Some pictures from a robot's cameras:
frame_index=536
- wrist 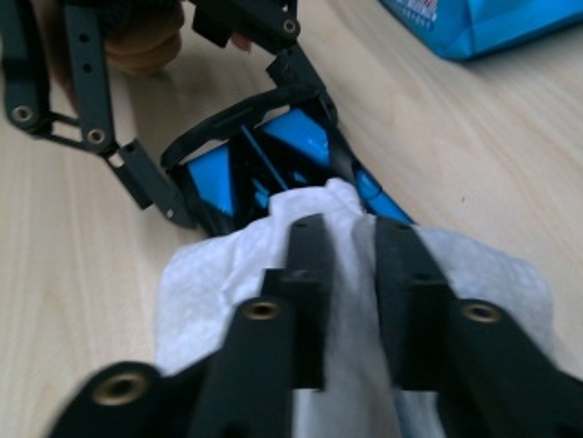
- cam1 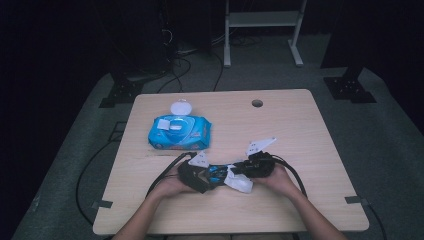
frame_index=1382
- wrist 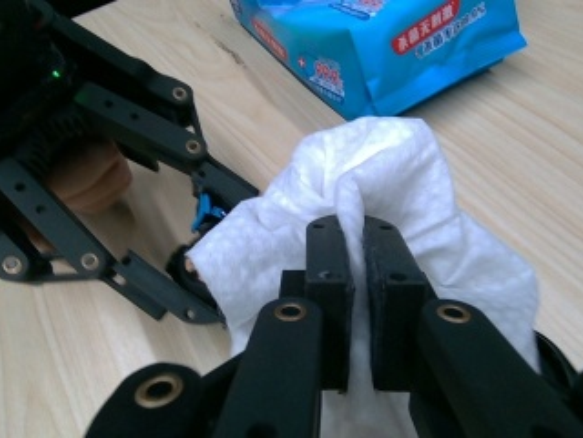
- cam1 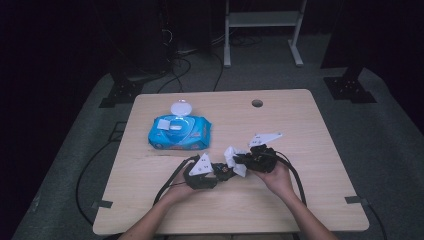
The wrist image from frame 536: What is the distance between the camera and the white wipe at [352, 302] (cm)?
8.4 cm
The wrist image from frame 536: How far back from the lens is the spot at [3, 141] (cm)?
23.6 cm
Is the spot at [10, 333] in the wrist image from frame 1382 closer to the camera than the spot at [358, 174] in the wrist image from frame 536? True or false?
false
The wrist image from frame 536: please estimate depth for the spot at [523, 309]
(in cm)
9.5 cm
